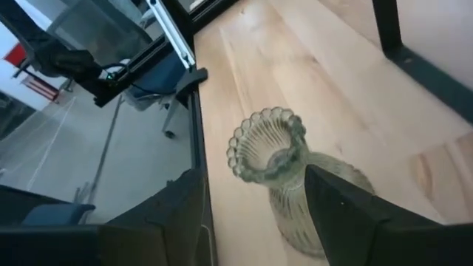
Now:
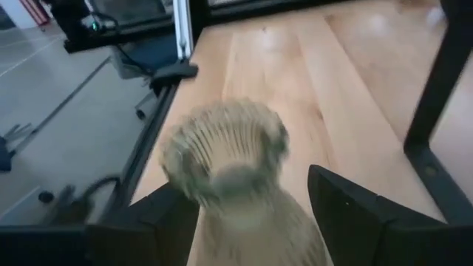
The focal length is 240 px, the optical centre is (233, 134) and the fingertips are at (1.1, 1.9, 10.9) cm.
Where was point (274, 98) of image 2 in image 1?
[275, 64]
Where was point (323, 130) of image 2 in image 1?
[321, 70]
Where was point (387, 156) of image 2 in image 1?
[373, 64]
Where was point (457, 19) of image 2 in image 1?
out of view
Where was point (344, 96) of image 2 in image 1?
[327, 36]
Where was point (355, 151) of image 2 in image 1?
[349, 73]
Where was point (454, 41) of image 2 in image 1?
out of view
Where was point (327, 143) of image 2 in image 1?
[328, 78]
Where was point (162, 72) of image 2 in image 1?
[180, 85]
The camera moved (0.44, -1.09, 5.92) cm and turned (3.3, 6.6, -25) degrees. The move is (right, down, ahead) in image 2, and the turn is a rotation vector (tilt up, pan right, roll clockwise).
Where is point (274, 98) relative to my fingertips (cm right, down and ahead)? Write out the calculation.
Match in image 1: (275, 64)
Lens distortion: small
With the camera's turn undone = (275, 64) rotated by (-3.3, -6.6, 25) degrees = (269, 97)
Disparity in x = 269 − 274 = -5 px, too small to triangulate
Depth ≈ 23.5 cm
Right of the camera = (x − centre x) × depth ÷ focal length = (274 − 233) × 23.5 ÷ 240 = 4.0 cm
Down from the camera = (y − centre y) × depth ÷ focal length = (98 − 134) × 23.5 ÷ 240 = -3.5 cm
Offset = (right, down, depth) − fingertips = (4.0, -3.5, 23.5) − (1.1, 1.9, 10.9) = (2.9, -5.4, 12.6) cm
Would closing now pinch that exact spot? no
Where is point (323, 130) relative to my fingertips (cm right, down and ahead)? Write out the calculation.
Match in image 1: (321, 70)
Lens distortion: small
With the camera's turn undone = (321, 70) rotated by (-3.3, -6.6, 25) degrees = (306, 122)
Disparity in x = 306 − 323 = -17 px
Pixels from centre = 306 − 233 = 73 px
Depth = (focal length × move right − pixels from centre × move ahead) ÷ disparity = (240 × 0.44 − 73 × 5.92) ÷ (-17) = (105.6 − 432.16) ÷ (-17) = -326.56 ÷ (-17) = 19.2 cm
Right of the camera = (x − centre x) × depth ÷ focal length = (323 − 233) × 19.2 ÷ 240 = 7.2 cm
Down from the camera = (y − centre y) × depth ÷ focal length = (130 − 134) × 19.2 ÷ 240 = -0.3 cm
Offset = (right, down, depth) − fingertips = (7.2, -0.3, 19.2) − (1.1, 1.9, 10.9) = (6.1, -2.2, 8.3) cm
Would closing now pinch that exact spot? no
